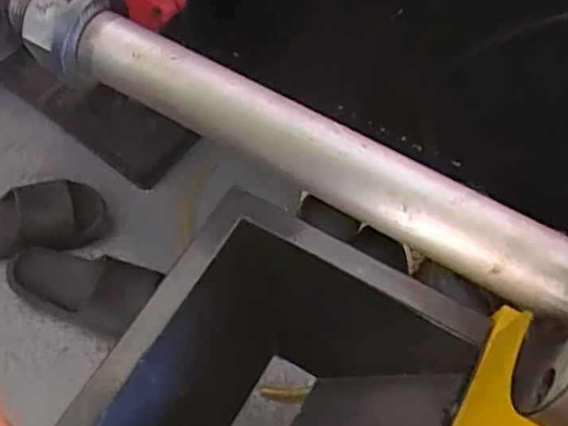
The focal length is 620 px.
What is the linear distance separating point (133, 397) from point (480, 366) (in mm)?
288

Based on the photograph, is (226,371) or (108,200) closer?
(226,371)

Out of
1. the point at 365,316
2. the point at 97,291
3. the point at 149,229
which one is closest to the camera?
the point at 365,316

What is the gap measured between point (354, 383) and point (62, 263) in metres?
0.51

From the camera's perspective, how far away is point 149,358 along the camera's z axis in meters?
0.53

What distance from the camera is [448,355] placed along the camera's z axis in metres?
0.57

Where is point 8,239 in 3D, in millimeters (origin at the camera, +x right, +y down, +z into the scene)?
(-418, 41, 910)

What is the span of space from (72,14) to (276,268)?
1.250 ft

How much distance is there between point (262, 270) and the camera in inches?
23.12

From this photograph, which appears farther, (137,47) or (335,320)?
(335,320)

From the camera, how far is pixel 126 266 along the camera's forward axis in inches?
35.50

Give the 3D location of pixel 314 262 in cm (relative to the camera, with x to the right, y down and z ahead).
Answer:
(2.8, 4.6, 57.7)

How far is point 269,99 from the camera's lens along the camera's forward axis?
232 mm

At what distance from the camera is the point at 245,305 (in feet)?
1.98

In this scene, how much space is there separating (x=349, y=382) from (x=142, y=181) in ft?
1.84

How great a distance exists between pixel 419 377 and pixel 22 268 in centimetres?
61.2

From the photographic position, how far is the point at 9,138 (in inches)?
40.90

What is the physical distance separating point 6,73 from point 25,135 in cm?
11.1

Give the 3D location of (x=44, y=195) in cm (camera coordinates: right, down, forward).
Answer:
(-37.1, -2.7, 93.0)

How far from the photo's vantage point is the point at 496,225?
0.21 metres

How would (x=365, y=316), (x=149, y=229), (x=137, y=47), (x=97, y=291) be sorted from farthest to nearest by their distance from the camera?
(x=149, y=229) → (x=97, y=291) → (x=365, y=316) → (x=137, y=47)

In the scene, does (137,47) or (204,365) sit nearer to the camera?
(137,47)

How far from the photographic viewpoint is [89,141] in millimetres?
1016
